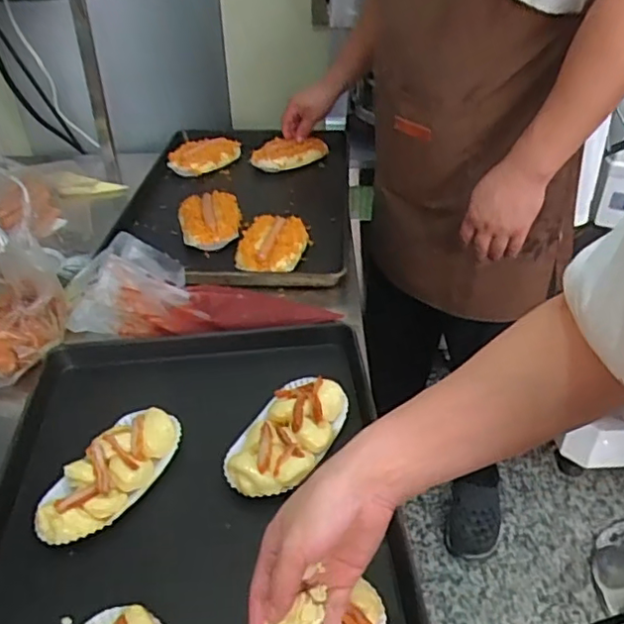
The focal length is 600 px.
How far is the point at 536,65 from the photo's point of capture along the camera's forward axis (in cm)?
84.9

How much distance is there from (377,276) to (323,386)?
79.1 cm

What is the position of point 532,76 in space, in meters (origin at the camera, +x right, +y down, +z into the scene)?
(0.312, -0.333, 0.855)

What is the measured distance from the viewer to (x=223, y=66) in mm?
2627

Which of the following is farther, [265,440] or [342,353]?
[342,353]

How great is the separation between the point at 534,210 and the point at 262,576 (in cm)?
63.2

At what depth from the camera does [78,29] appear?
1.551 metres

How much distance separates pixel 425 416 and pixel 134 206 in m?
0.997

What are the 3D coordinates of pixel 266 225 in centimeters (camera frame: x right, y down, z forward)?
(-8.0, -15.3, 106.7)

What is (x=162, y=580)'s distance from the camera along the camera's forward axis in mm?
564

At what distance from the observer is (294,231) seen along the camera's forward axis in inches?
40.86

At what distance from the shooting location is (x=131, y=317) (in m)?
0.860

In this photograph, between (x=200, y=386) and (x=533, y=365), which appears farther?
(x=200, y=386)

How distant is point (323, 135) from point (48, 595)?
1.161m

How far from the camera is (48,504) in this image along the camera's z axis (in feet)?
1.995

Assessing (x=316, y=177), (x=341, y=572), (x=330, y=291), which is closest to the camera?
(x=341, y=572)

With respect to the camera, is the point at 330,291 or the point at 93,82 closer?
the point at 330,291

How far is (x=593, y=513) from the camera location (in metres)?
1.532

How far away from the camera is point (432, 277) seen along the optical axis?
3.607ft

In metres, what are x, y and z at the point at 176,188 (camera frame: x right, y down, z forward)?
(-0.302, -0.275, 1.346)

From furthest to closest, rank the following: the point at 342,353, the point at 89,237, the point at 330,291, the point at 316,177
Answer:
the point at 316,177
the point at 89,237
the point at 330,291
the point at 342,353

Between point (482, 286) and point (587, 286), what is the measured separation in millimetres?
711

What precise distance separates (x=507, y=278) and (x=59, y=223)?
88.2 centimetres
